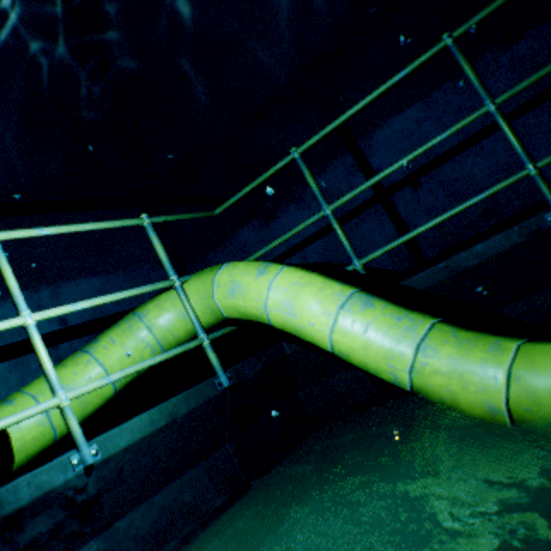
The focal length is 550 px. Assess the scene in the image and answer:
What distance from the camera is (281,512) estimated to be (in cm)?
351

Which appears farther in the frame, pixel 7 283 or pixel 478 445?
pixel 478 445

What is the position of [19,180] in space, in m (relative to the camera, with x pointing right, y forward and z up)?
(-2.34, 4.72, 0.87)

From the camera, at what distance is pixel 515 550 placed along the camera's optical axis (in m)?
2.08

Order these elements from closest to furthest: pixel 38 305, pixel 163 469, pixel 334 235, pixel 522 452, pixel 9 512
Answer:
pixel 9 512, pixel 522 452, pixel 163 469, pixel 38 305, pixel 334 235

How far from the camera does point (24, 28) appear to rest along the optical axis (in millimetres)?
4551

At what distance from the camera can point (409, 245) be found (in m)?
5.35

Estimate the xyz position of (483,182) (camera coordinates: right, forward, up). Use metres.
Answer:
(1.75, 4.97, 0.81)

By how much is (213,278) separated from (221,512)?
149cm

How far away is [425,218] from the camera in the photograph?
206 inches

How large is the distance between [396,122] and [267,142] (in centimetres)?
133

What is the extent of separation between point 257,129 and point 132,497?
13.1 ft

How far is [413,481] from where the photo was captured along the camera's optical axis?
317 cm

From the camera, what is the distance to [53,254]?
480cm

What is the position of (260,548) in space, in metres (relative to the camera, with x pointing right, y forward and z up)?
(-0.10, 3.22, -1.58)

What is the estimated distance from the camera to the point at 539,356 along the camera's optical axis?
255 cm

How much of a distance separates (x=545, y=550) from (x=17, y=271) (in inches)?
161

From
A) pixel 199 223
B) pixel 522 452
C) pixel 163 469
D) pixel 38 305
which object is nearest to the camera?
pixel 522 452

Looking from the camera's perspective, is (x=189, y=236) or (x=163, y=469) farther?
(x=189, y=236)

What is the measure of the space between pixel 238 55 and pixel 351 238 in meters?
2.18

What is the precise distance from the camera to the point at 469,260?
3.77 m

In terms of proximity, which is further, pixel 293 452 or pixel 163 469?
pixel 293 452

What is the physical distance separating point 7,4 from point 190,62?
188cm
